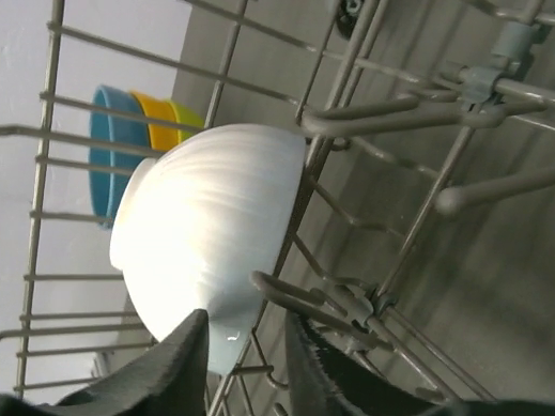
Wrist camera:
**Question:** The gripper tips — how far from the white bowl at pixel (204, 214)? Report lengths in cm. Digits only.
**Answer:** 3.9

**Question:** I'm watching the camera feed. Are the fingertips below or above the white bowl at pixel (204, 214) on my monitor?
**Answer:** below

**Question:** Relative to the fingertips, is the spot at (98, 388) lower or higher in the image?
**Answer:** lower

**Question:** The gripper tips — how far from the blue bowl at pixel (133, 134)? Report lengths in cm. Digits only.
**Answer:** 22.5

